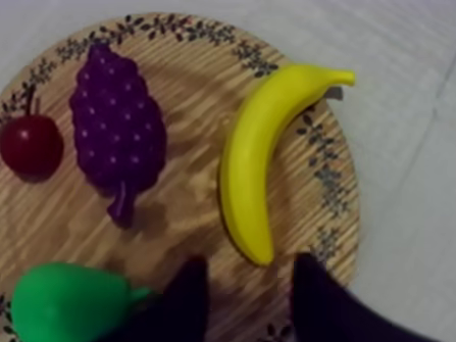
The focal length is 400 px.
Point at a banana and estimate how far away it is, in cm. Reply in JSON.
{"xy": [298, 83], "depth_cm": 26.4}
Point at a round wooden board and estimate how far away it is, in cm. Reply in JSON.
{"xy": [32, 224], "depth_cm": 29.3}
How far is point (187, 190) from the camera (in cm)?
29.7
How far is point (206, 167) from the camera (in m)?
0.30
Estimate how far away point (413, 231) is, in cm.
29.0
